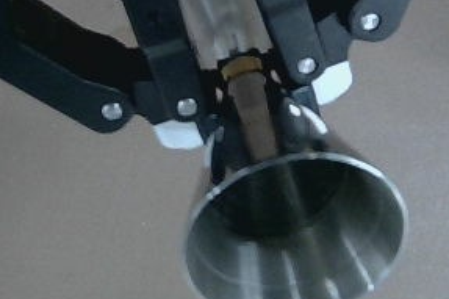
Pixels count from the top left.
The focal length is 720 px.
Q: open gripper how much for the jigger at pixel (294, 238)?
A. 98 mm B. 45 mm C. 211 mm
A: B
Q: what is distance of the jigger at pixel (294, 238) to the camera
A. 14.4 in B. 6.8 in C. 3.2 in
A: B
